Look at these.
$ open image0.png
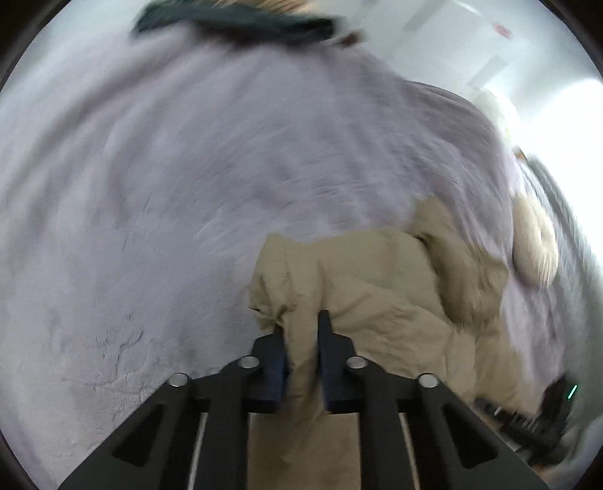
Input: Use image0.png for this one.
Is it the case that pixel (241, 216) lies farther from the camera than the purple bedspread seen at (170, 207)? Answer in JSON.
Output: {"value": true}
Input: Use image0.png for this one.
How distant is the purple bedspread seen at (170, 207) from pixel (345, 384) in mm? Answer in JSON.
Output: {"value_mm": 151}
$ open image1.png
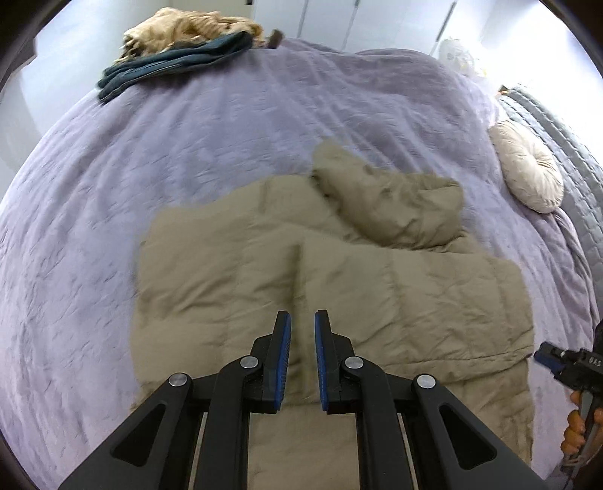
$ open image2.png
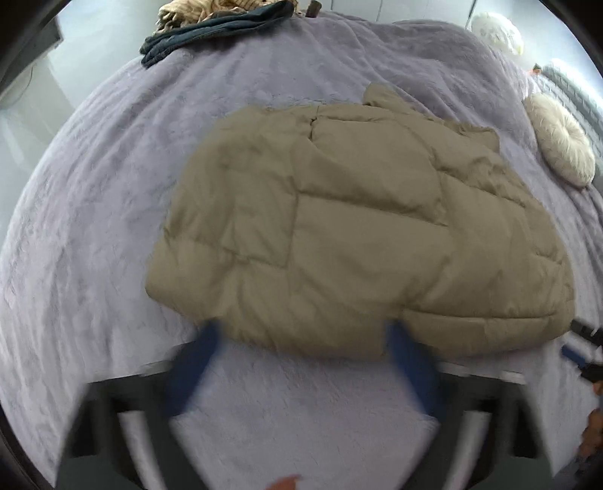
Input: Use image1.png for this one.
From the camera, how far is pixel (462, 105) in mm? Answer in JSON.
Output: {"value_mm": 444}
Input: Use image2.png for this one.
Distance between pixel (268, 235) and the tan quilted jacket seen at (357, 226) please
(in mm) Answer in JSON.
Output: {"value_mm": 65}
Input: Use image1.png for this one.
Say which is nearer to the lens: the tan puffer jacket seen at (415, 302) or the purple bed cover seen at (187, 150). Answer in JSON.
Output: {"value": "tan puffer jacket"}
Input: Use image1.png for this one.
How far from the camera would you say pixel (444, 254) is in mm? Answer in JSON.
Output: {"value_mm": 249}
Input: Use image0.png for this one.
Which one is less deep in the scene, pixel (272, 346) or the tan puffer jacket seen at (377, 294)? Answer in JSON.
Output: {"value": "pixel (272, 346)"}
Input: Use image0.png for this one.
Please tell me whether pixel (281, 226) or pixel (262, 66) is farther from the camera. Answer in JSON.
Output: {"value": "pixel (262, 66)"}
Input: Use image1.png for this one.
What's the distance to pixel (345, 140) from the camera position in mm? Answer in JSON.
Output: {"value_mm": 381}
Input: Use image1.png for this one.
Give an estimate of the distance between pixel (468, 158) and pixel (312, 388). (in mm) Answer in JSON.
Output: {"value_mm": 629}
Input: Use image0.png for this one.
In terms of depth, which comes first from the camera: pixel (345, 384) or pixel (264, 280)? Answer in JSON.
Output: {"value": "pixel (345, 384)"}
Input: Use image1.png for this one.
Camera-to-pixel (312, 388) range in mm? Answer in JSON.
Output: {"value_mm": 163}
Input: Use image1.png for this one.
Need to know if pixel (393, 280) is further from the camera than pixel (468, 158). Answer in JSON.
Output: {"value": false}
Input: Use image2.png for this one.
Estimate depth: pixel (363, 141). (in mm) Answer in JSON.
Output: {"value_mm": 174}
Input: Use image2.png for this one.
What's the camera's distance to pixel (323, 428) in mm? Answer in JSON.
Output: {"value_mm": 152}
